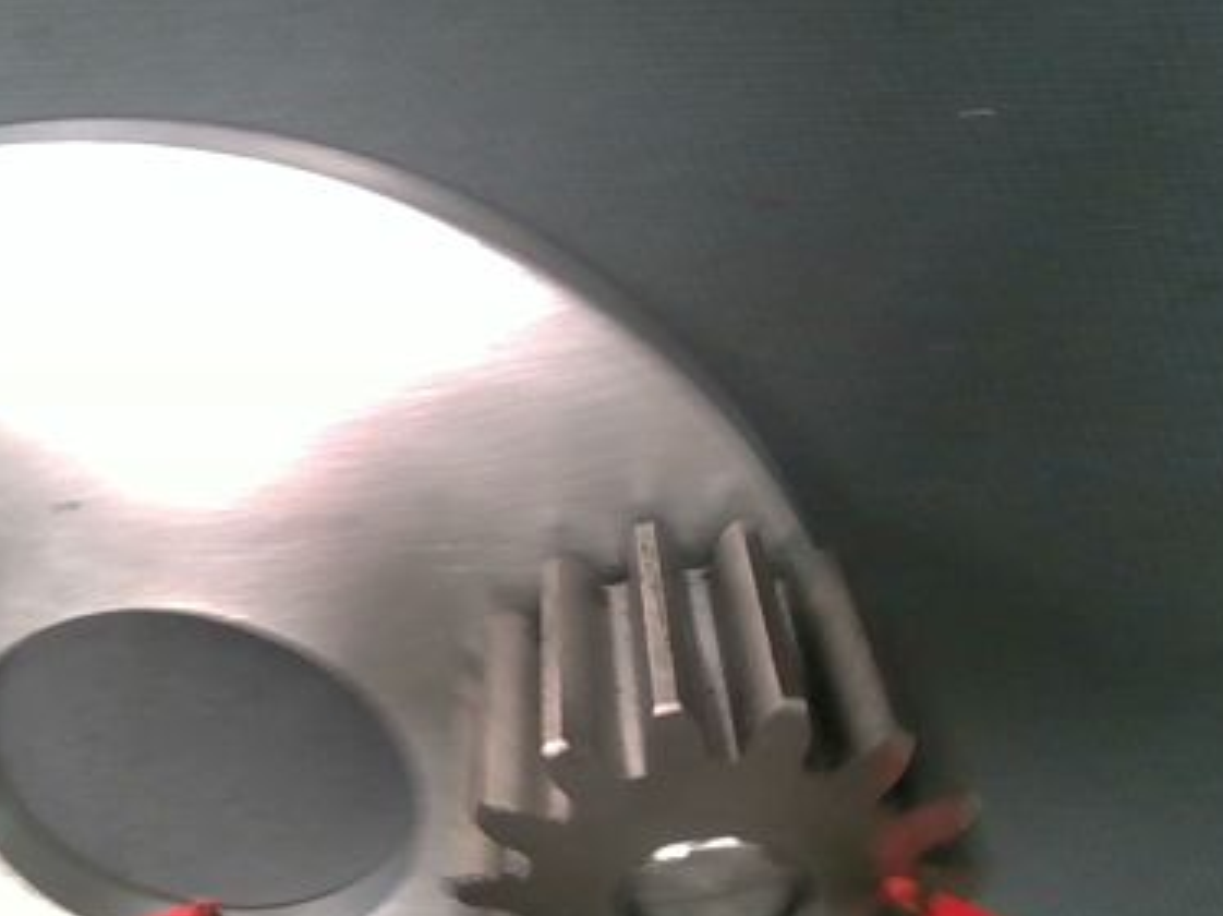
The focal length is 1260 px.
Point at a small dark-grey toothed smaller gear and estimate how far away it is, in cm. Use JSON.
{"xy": [698, 754], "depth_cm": 9.5}
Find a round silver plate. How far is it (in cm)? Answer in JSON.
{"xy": [253, 384], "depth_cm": 10.7}
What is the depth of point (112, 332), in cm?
10.5
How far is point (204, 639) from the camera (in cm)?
13.1
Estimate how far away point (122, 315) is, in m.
0.104
